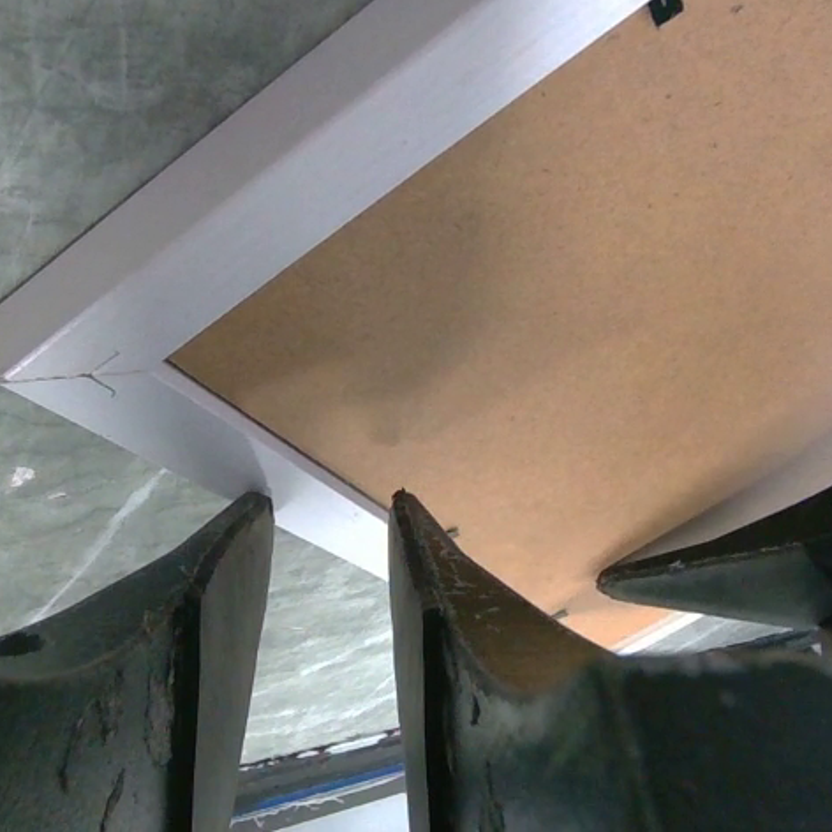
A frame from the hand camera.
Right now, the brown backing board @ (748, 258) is 10.2 cm from the gripper tips.
